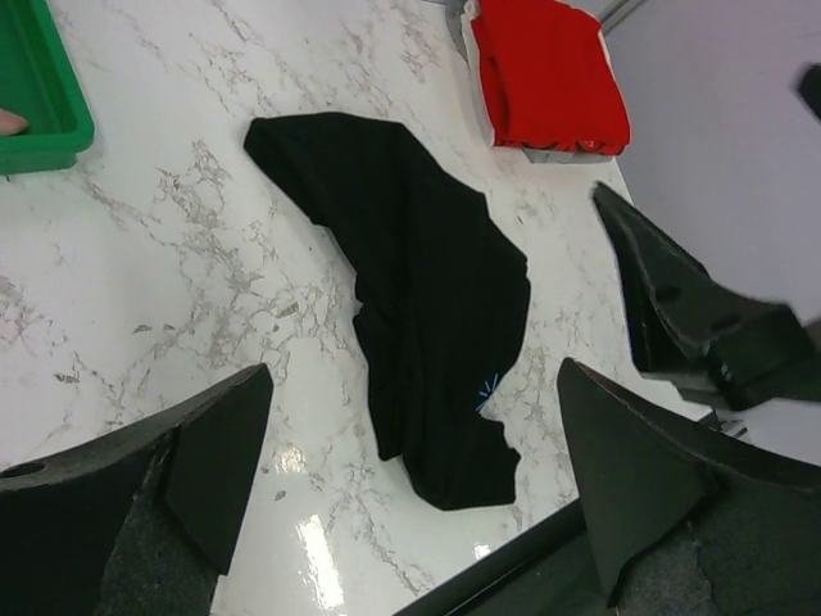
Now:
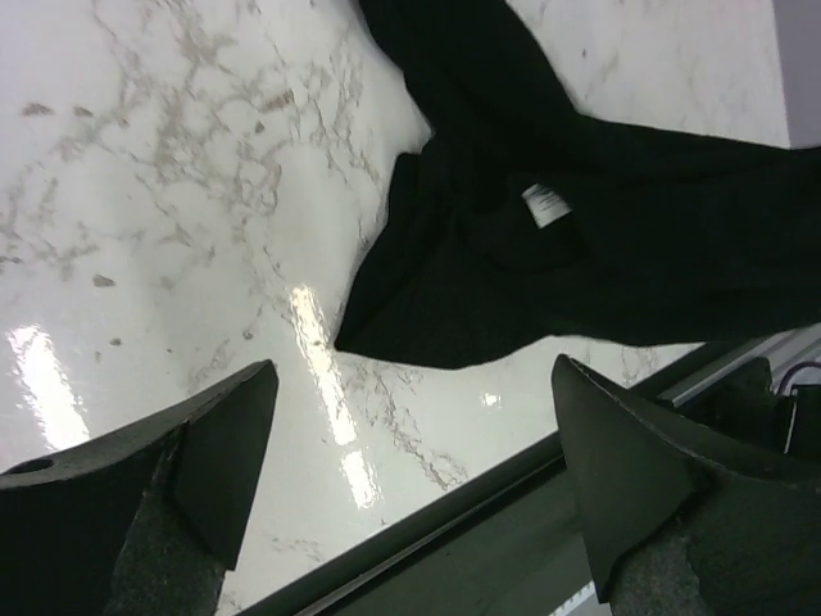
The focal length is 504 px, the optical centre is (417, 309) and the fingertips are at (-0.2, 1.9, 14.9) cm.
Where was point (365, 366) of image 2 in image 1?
[350, 491]
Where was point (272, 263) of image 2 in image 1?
[283, 418]
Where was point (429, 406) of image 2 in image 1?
[400, 522]
